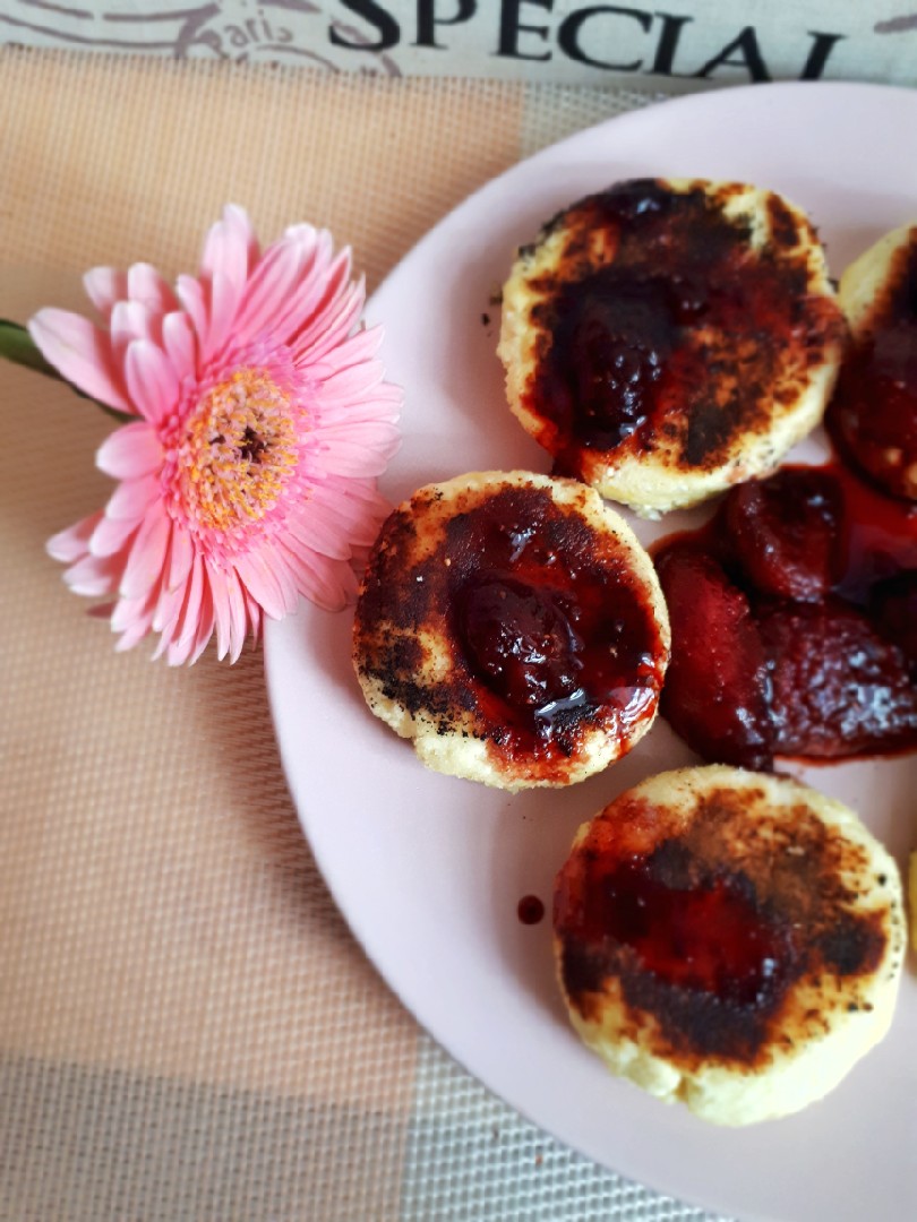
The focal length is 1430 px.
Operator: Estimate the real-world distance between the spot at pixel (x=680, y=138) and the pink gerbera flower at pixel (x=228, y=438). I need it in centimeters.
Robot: 13.5 centimeters
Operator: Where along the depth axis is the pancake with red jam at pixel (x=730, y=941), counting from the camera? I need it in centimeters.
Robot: 28.4 centimeters
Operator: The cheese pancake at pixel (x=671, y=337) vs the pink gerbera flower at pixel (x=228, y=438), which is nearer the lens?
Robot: the pink gerbera flower
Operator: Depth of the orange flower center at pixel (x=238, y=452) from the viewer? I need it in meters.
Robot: 0.267 meters
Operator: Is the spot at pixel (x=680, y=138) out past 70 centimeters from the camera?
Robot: no
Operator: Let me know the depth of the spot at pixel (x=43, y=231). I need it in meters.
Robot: 0.346 meters
